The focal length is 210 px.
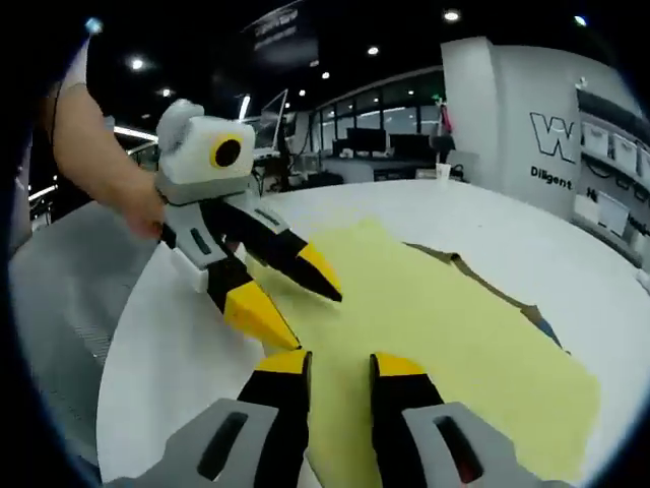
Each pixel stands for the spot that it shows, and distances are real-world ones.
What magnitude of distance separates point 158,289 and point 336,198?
1.456 feet

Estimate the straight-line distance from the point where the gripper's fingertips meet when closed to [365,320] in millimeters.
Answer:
32

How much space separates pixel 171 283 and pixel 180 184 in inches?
6.72

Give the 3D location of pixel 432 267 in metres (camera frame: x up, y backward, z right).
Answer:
(-0.014, -0.224, 0.106)

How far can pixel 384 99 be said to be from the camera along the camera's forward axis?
140.01 inches

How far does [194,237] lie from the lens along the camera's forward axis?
4.68 inches

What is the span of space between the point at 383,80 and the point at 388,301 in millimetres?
4787

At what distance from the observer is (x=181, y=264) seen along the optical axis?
0.358 ft

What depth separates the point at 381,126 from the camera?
3941mm

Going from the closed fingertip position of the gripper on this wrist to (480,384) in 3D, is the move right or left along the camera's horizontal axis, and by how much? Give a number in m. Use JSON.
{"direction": "right", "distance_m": 0.083}

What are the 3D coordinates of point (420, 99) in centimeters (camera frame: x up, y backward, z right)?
(275.6, -285.3, 148.6)

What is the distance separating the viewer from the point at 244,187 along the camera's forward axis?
0.552ft

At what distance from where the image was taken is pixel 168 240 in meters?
0.12

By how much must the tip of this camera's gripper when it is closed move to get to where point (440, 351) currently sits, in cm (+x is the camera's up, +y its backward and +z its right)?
(-1.2, -0.1, 6.2)

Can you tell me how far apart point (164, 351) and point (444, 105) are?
9.810ft

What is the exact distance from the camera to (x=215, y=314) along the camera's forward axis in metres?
0.17

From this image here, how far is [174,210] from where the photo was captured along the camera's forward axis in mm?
119

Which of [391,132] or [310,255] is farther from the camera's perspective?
[391,132]

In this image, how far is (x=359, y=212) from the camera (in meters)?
0.42

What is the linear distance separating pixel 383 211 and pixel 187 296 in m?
0.38

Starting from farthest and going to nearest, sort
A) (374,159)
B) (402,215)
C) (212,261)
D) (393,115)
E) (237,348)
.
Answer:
(393,115) → (374,159) → (402,215) → (237,348) → (212,261)

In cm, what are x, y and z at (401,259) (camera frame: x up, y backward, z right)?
(-0.5, -24.1, 7.5)

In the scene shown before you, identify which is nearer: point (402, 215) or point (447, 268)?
point (447, 268)

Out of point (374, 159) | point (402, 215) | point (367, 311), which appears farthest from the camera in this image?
point (374, 159)

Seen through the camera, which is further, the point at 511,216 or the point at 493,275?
the point at 511,216

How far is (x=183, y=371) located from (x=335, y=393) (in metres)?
0.11

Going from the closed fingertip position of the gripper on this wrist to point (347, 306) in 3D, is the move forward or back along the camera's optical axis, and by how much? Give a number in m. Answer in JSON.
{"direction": "forward", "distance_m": 0.046}
